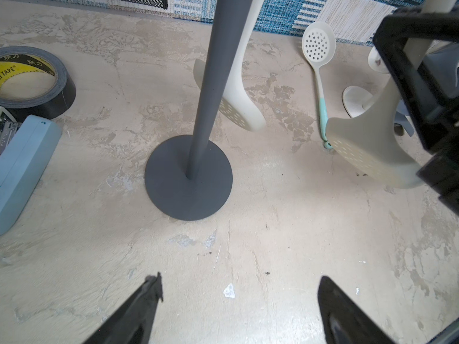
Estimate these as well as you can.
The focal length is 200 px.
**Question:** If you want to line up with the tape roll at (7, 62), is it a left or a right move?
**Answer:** left

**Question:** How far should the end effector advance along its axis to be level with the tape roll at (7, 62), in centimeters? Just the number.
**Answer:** 25

